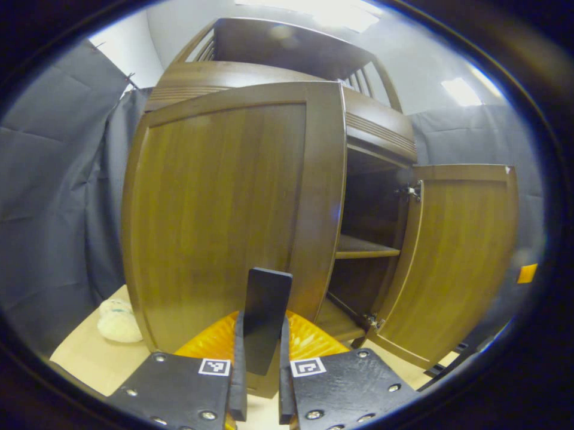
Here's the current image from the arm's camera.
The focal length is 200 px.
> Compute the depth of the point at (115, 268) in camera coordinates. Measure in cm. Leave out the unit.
60.0
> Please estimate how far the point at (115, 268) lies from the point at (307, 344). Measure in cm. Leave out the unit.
99.8
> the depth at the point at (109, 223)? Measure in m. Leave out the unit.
0.592
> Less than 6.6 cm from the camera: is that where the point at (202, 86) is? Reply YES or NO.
NO
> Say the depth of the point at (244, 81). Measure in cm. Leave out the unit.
13.6
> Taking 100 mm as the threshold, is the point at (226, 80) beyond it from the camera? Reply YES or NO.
YES
